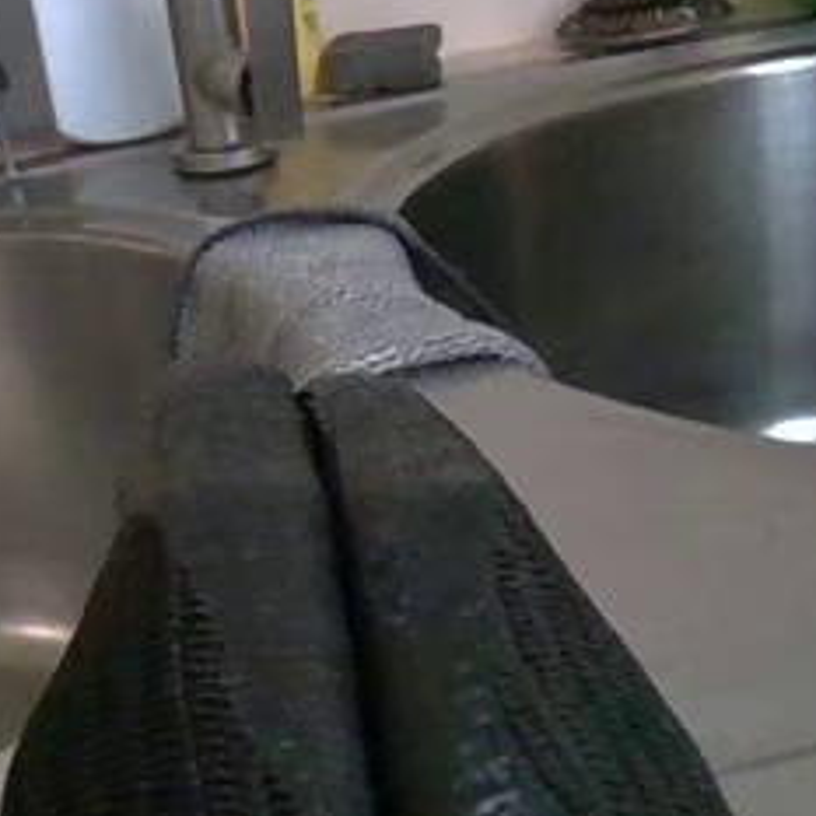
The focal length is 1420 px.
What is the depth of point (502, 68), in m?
0.594
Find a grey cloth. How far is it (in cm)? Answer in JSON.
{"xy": [309, 295], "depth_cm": 35.7}
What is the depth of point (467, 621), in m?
0.066
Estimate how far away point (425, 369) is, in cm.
30.8
